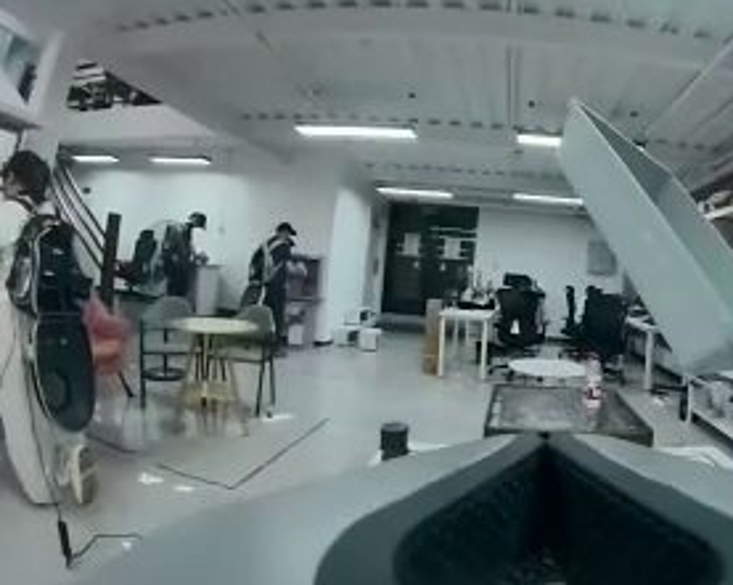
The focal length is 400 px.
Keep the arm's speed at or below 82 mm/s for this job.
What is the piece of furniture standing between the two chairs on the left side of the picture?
A small round table

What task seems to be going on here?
People wearing backpack-like gear seem to be working at different spots around a large room, but the exact task isn't clear.

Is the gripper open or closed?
It can't be told for sure, because no gripper fingers or jaws can be clearly made out in the photo.

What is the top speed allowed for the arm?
82 mm/s

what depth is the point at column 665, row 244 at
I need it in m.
0.18m

